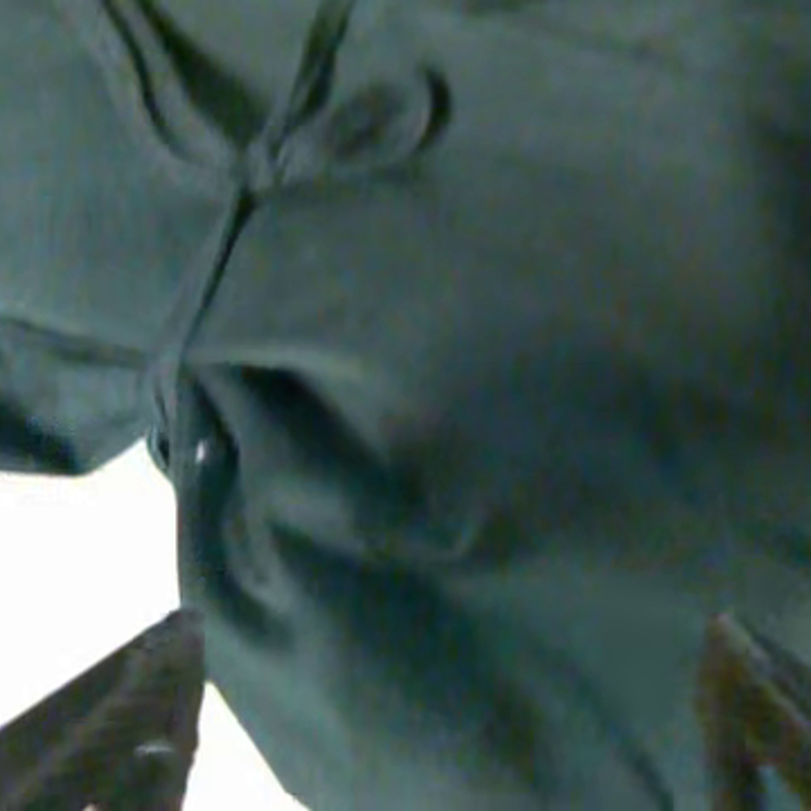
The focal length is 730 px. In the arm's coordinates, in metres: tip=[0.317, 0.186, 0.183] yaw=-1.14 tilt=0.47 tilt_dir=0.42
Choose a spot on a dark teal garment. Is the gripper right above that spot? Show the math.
Dark teal garment: pixel (571, 307)
Going straight down, the gripper lands at: (449, 578)
Offset right in the image ≈ 0.027 m
Offset up in the image ≈ 0.059 m
Image right, in the arm's axes = (cos(yaw), sin(yaw)) = (cos(-1.14), sin(-1.14)) = (0.418, -0.909)
Image up, in the arm's axes = (-sin(yaw), cos(yaw)) = (0.909, 0.418)
Move = offset right · image right + offset up · image up = 0.027 · (0.418, -0.909) + 0.059 · (0.909, 0.418) = (0.065, 0.000) m
Goal = tip + move = (0.317, 0.186) + (0.065, 0.000) = (0.382, 0.186) m
Distance to move = √(0.065² + 0.000²) = 0.065 m
Lined up (within 0.02 m)? 0.065 ≥ 0.02, so no
